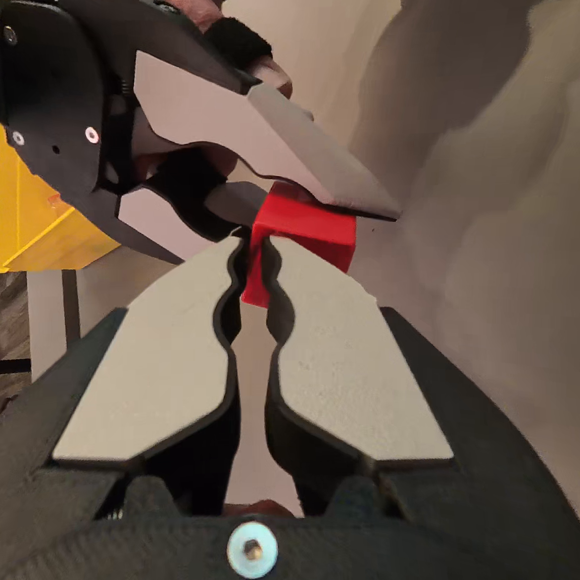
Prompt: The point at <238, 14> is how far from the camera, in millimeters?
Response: 353 mm.

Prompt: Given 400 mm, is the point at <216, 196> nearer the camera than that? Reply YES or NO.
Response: YES.

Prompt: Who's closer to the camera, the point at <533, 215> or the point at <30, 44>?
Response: The point at <30, 44>.

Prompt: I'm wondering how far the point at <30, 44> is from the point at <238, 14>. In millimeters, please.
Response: 284 mm.

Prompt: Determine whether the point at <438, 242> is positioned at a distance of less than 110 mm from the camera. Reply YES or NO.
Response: NO.

